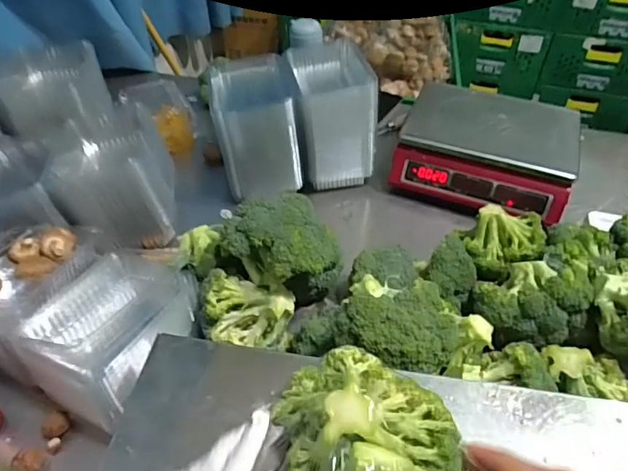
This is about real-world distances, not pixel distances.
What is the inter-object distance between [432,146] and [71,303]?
1.939 feet

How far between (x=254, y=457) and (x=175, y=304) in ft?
0.823

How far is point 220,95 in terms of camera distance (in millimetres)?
831

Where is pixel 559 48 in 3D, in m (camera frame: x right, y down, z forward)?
(0.896, -0.684, 1.772)

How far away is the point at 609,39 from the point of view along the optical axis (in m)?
1.688

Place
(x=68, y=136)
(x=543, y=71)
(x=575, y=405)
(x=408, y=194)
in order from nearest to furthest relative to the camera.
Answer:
1. (x=575, y=405)
2. (x=68, y=136)
3. (x=408, y=194)
4. (x=543, y=71)

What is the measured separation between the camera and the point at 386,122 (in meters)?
1.013

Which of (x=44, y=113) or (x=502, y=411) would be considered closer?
(x=502, y=411)

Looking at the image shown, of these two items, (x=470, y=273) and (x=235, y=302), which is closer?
(x=235, y=302)

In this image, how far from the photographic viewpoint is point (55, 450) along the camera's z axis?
55.2cm

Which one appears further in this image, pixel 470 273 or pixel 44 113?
pixel 44 113

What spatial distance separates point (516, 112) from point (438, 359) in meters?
0.582

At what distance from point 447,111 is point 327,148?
0.237m

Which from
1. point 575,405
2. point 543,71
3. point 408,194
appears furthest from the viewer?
point 543,71

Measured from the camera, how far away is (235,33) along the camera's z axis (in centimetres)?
167.0

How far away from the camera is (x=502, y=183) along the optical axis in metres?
0.793

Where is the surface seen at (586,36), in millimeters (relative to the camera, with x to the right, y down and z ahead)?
(967, -707, 1716)

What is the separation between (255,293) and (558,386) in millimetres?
355

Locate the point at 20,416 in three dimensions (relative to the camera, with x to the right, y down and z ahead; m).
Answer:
(-0.357, 0.220, 0.589)

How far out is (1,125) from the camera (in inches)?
29.14

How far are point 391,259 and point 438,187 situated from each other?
24.4cm

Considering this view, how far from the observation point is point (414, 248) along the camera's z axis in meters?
0.849

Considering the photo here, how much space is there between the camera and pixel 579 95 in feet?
6.042
